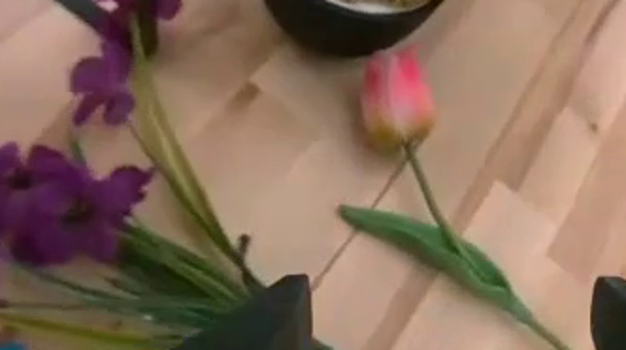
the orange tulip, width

3.4 centimetres.

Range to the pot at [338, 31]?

28.3 centimetres.

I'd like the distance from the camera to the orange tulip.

29.8 centimetres.

